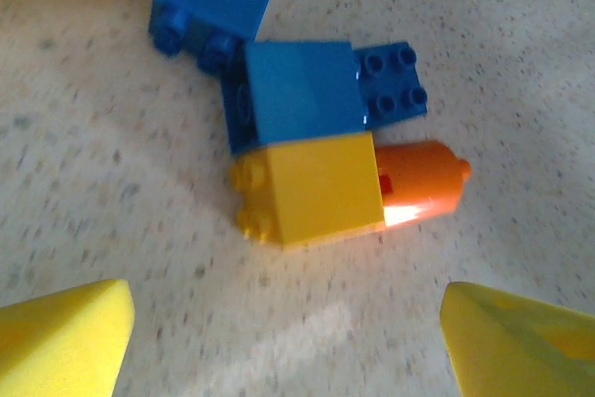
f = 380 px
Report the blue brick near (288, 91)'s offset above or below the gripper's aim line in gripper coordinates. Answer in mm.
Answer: Move 38 mm up.
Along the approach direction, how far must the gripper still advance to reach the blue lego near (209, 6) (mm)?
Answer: 52 mm from the fingertips.
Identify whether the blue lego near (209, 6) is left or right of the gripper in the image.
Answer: From what I can see, left.
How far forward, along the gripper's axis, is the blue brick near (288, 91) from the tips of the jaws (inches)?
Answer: 1.9 in from the fingertips.
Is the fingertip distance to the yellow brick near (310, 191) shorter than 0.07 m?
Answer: Yes
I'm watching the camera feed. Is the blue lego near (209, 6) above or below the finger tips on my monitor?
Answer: In the shot, the blue lego near (209, 6) is above the finger tips.
